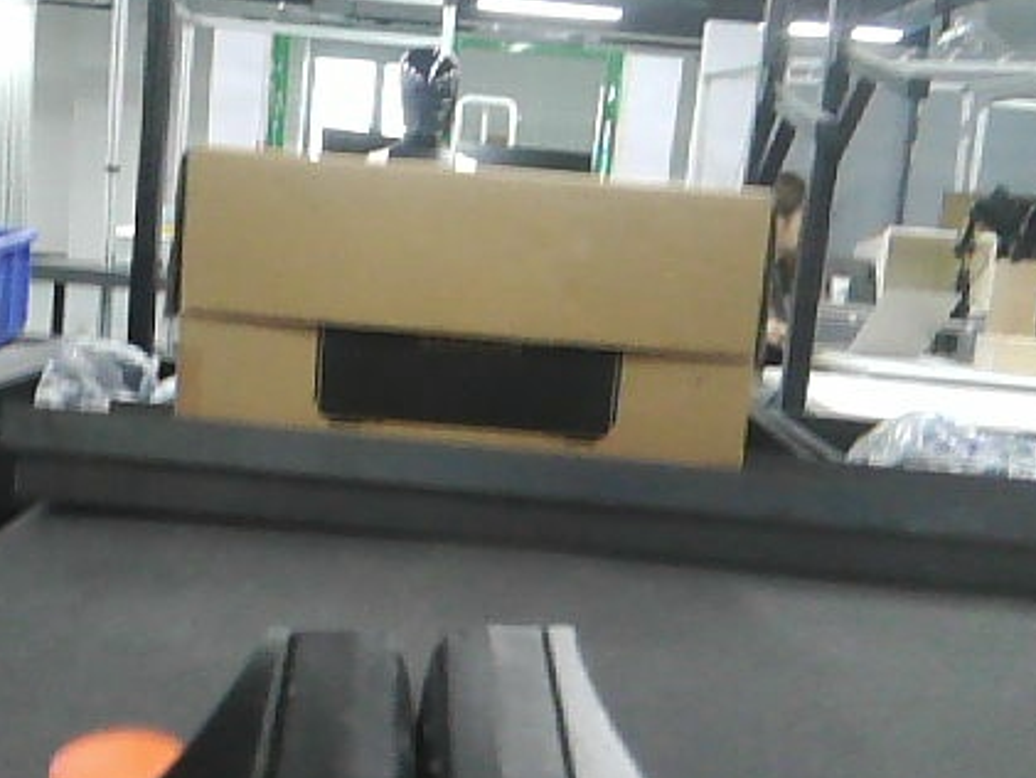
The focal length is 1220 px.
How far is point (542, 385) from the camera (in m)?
0.967
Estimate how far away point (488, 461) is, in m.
0.940
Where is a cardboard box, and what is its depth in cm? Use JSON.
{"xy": [525, 311], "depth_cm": 95.3}
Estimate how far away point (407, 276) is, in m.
0.949
